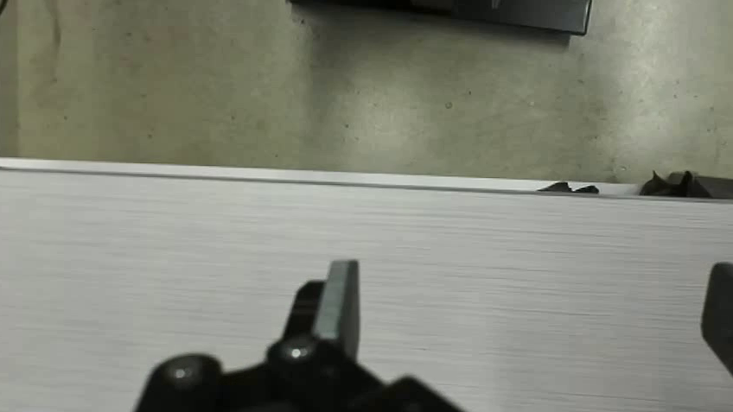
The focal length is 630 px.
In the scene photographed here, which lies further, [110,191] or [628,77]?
[628,77]

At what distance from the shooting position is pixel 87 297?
1.587 feet

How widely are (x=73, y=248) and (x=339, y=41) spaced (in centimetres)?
107.2

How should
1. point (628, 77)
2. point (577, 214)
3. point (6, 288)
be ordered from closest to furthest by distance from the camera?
point (577, 214)
point (6, 288)
point (628, 77)

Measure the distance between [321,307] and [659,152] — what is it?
1.393 m

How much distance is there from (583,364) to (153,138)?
1332 millimetres

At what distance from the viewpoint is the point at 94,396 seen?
19.24 inches

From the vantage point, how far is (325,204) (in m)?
0.452

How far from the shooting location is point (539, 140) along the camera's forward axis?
1.400m

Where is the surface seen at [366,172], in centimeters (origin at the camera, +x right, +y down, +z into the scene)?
(0.0, -7.8, 147.5)

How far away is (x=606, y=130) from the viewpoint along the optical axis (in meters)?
1.372

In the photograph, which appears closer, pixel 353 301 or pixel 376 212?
pixel 353 301

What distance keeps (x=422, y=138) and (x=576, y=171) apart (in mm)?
354

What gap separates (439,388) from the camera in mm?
448

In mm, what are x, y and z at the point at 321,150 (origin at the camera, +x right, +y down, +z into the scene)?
(-102, -128, 1489)

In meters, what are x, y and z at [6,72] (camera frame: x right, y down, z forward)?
(-0.863, -0.320, 1.604)

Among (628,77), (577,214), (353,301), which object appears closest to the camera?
(353,301)

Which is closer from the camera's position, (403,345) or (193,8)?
(403,345)

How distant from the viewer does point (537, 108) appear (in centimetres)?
139.5

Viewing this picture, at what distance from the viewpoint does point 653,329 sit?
0.422 meters

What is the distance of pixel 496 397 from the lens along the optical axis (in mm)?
442

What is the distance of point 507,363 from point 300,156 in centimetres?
111.2

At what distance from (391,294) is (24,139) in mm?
1452
